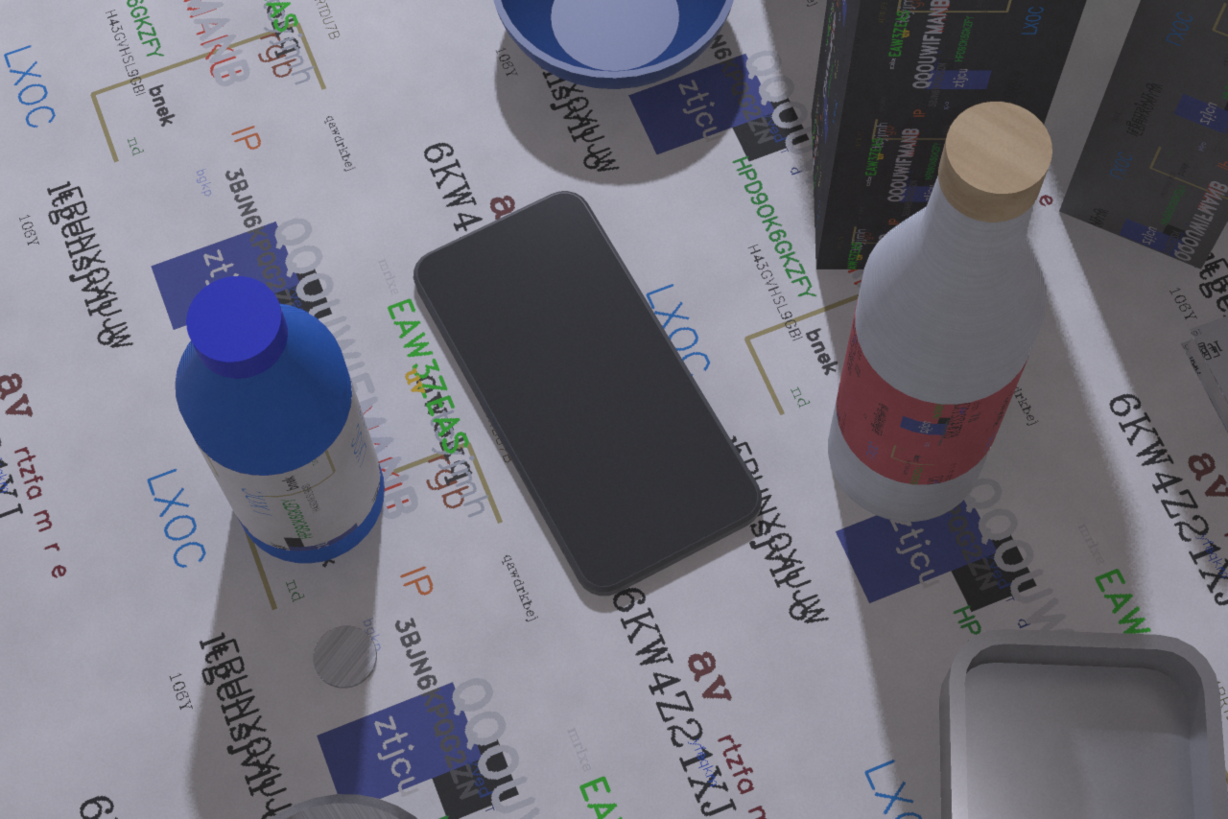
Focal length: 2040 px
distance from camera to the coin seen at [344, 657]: 76 centimetres
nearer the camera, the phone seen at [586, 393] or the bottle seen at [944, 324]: the bottle
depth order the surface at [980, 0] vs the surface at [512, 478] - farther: the surface at [512, 478]
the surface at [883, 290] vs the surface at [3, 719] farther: the surface at [3, 719]
